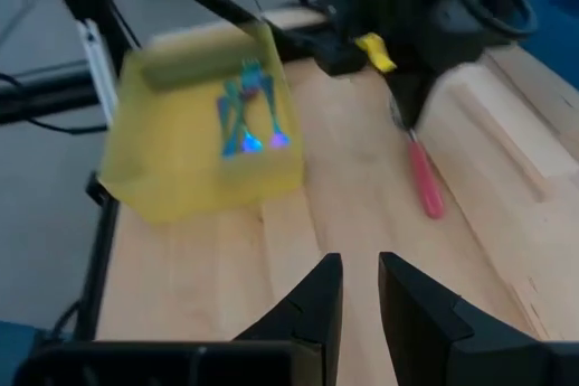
distance from fingertips to the red handle at pixel <433, 201>: 25.3 centimetres
